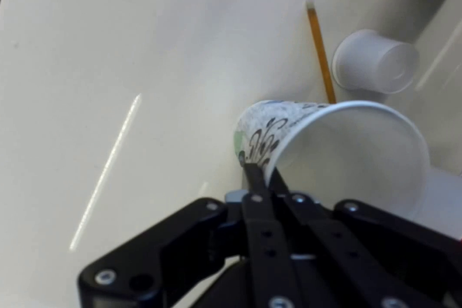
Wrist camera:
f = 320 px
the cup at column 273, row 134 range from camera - 17.3 cm
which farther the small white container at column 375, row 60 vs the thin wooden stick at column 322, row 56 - The thin wooden stick
